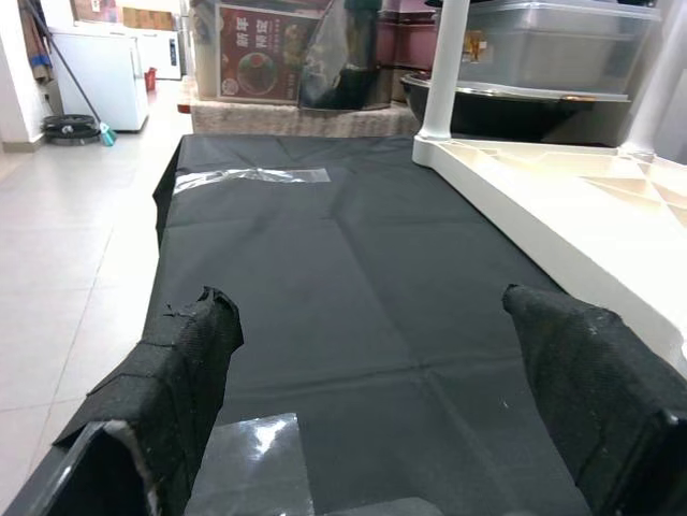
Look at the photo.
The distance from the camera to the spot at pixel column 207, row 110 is 969 mm.
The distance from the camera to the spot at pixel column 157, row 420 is 66 mm.
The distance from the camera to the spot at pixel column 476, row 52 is 837 mm.
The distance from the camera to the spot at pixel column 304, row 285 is 311 mm.
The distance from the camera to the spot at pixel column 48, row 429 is 984 mm.
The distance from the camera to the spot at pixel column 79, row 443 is 57 mm.
